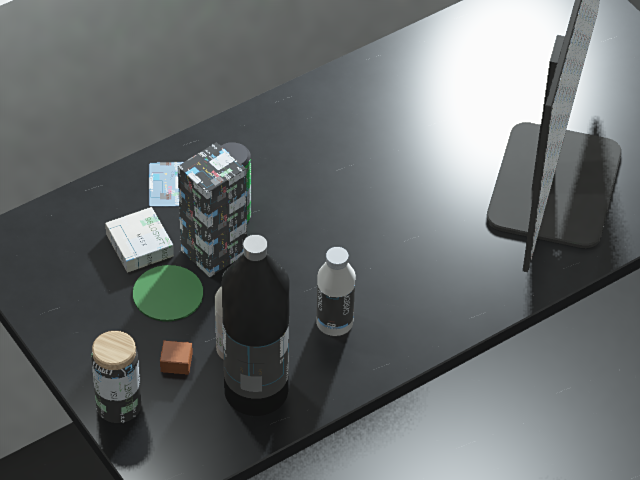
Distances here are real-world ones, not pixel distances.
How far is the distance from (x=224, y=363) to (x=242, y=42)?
0.83 meters

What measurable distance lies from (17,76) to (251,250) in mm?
744

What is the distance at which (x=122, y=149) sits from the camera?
3637 mm

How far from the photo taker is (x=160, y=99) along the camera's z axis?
3608mm

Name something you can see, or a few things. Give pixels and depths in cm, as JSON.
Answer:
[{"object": "block", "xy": [176, 357], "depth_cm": 303.1}, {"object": "bottle", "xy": [255, 330], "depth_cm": 285.9}]

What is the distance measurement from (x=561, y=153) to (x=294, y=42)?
60.4 centimetres

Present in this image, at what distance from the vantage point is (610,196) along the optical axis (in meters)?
3.26

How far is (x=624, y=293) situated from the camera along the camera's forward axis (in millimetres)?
4309

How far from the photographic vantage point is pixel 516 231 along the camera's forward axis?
321.4 centimetres

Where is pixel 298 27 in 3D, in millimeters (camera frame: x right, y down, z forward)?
(-36, -355, 3691)

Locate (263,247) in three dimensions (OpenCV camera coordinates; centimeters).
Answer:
(-7.1, 0.9, 279.0)

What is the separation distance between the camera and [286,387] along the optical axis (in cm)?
300.3

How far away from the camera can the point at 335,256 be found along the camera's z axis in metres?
3.00

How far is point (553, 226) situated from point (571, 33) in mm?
431

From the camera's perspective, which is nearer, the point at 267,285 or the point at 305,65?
the point at 267,285

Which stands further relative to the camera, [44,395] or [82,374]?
[44,395]

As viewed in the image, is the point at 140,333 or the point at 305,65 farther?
the point at 305,65

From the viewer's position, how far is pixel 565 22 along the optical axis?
350.9 cm
